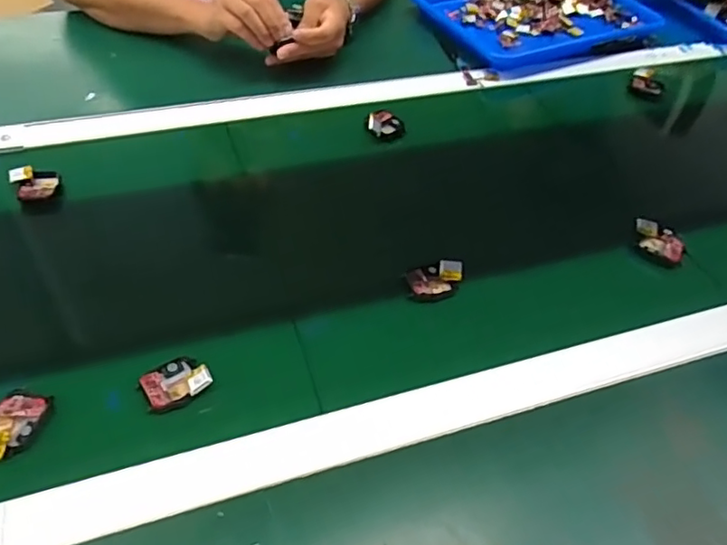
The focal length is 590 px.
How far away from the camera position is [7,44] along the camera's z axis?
0.827m

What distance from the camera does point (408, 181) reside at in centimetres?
124.8

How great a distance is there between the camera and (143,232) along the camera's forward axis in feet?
3.734

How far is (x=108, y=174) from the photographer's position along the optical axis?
108.0 cm

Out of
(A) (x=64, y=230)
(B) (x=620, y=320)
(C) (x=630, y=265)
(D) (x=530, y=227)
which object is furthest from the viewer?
(D) (x=530, y=227)

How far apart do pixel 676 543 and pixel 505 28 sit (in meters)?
0.726

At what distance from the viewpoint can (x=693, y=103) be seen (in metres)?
2.175

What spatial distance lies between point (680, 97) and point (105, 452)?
94.97 inches

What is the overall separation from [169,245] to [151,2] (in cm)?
52.1

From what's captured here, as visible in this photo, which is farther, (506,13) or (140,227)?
(140,227)

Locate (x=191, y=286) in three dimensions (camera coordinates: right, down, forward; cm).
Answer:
(-35.3, 2.9, 119.1)

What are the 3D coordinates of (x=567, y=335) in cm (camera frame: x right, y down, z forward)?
(18.3, 5.7, 53.5)

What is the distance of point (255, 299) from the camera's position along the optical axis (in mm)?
1234

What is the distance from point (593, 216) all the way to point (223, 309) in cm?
106.2

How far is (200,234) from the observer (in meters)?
1.179

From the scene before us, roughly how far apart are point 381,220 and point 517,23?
1.589ft

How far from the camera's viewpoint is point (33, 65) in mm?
833

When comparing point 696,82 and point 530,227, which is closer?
point 530,227

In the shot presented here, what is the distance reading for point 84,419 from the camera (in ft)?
1.407

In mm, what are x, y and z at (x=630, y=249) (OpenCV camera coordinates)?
(270, -24, 602)

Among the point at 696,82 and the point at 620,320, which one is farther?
the point at 696,82

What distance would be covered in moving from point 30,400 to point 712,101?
2261 millimetres

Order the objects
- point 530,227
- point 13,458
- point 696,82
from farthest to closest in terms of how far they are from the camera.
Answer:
point 696,82, point 530,227, point 13,458
